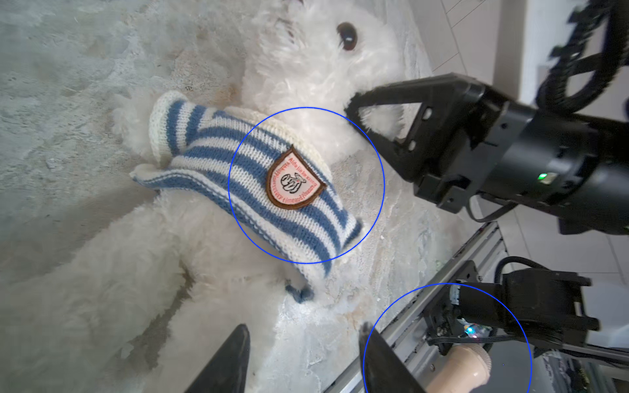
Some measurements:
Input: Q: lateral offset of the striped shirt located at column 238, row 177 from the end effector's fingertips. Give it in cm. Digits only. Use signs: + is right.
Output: -3.6
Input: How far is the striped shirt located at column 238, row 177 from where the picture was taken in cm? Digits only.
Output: 12.7
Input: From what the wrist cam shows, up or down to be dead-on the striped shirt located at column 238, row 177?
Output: up
